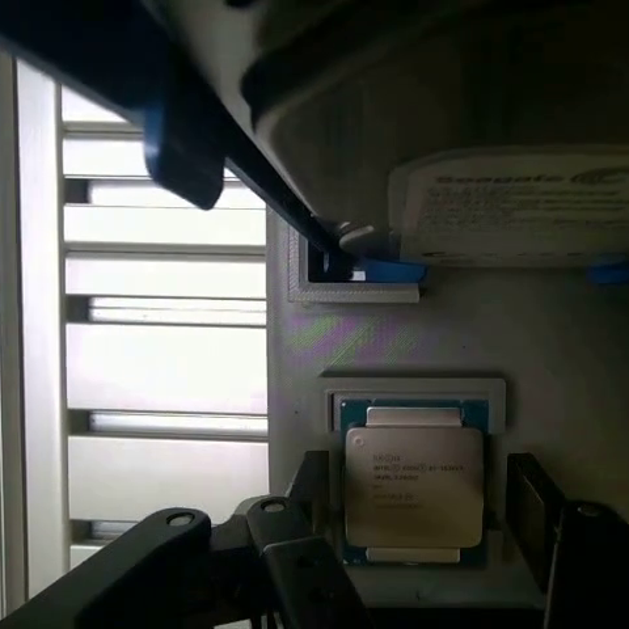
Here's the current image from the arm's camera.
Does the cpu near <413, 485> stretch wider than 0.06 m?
No
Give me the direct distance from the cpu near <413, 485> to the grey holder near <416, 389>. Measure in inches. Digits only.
1.1
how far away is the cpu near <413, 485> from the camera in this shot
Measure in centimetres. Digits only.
15.4
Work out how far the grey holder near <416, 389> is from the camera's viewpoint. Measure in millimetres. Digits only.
158
